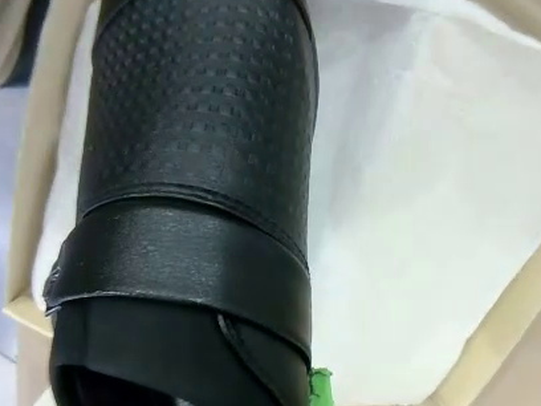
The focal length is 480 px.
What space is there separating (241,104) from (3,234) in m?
1.817

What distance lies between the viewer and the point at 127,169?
10.5 centimetres

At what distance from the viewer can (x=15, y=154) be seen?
4.933 ft

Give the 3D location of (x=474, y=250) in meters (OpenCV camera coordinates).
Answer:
(0.155, 0.034, 0.344)

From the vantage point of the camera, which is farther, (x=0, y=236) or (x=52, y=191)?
(x=0, y=236)

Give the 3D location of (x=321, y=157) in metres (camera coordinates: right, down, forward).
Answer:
(0.028, -0.026, 0.266)

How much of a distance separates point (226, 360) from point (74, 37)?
278 mm

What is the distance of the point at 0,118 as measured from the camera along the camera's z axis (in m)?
1.464

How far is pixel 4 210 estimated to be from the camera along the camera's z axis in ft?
5.195

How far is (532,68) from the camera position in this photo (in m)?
0.259

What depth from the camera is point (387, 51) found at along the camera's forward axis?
240 mm

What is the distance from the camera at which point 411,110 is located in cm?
25.1

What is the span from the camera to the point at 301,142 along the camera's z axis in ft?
0.406

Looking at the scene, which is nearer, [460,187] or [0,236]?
[460,187]

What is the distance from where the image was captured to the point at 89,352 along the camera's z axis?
85mm

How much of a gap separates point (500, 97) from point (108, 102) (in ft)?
0.801

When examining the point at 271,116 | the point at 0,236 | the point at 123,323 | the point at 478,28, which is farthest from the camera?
the point at 0,236

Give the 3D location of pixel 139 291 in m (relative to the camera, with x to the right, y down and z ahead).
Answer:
(-0.025, 0.016, 0.089)

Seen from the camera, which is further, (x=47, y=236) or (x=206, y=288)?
(x=47, y=236)

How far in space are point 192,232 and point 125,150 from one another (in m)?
0.027

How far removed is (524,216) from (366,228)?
16.3 centimetres

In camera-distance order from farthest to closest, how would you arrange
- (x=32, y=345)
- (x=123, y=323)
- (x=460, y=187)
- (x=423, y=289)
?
1. (x=32, y=345)
2. (x=423, y=289)
3. (x=460, y=187)
4. (x=123, y=323)
